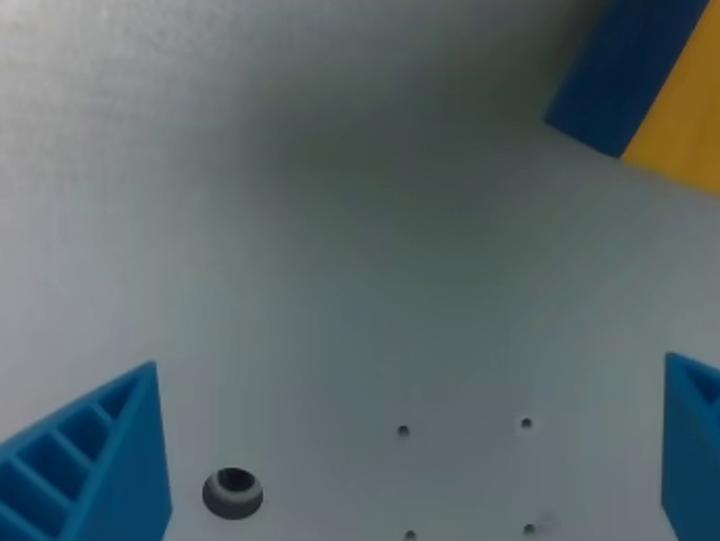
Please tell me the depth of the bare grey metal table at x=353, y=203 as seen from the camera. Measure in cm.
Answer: 34 cm
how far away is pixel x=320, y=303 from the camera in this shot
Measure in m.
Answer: 0.36 m
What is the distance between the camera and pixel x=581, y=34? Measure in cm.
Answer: 33 cm
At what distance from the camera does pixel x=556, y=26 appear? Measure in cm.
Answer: 33 cm
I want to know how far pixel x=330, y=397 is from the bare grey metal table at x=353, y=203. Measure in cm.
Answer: 6 cm
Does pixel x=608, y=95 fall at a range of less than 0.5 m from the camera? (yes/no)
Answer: Yes
